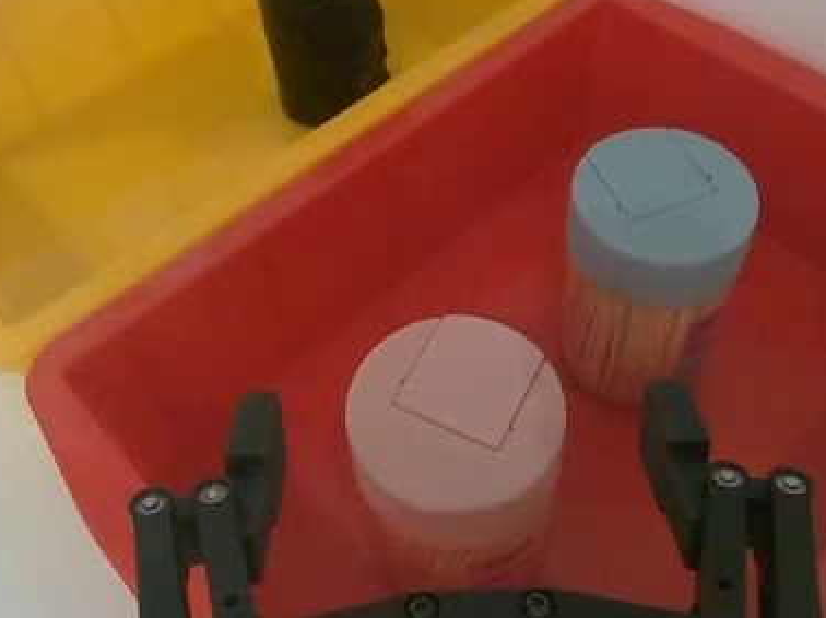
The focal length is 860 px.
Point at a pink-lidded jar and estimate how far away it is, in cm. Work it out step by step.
Position in the image: (453, 413)
Edge pixels: (352, 452), (560, 452)
Size in pixels = 560 − 352 = 208 px
True size ≈ 4.4 cm
Distance from the camera = focal length × true size ÷ size in pixels = 860 × 4.4 ÷ 208 = 18.2 cm
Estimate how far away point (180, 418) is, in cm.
26.0
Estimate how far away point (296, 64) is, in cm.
34.4
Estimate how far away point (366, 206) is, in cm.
27.6
